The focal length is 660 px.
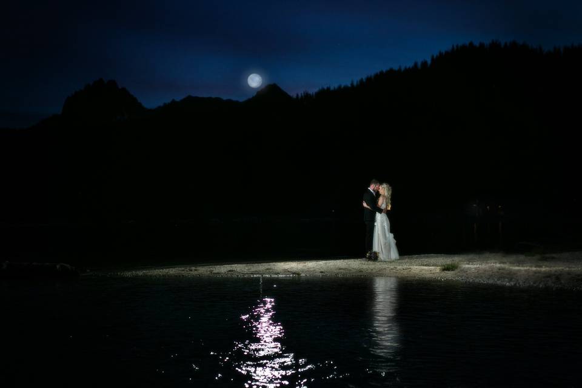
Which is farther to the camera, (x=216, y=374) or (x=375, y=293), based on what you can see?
(x=375, y=293)

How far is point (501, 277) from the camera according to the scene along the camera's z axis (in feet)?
63.9

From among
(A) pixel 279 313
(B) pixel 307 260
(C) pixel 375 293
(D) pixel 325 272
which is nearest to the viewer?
(A) pixel 279 313

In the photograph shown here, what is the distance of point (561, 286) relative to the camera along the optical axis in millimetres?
17516

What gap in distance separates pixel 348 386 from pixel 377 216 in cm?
1743

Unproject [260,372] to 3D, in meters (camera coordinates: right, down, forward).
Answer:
(-0.42, 2.50, 9.25)

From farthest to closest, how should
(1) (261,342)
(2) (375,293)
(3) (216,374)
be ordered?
(2) (375,293) > (1) (261,342) > (3) (216,374)

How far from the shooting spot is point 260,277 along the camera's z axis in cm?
2127

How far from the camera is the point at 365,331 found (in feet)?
39.3

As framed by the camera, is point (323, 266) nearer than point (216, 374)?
No

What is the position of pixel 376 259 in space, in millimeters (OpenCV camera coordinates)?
(3322, 2566, 25750)

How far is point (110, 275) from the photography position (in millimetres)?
22438

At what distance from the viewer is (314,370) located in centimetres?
937

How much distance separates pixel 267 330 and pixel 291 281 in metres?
7.84

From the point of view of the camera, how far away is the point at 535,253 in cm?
2584

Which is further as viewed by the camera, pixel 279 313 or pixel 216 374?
pixel 279 313

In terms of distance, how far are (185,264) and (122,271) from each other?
19.0 ft

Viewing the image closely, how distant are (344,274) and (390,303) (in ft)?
21.5

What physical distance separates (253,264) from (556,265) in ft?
36.3

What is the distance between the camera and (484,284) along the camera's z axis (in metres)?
18.7

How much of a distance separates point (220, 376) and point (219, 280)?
11.3 m

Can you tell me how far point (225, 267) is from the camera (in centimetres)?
2467

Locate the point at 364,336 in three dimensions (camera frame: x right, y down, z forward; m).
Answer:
(1.28, 2.50, 11.54)
